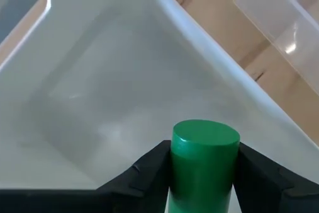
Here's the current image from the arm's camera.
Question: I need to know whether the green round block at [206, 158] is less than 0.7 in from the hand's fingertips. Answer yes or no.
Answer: No.

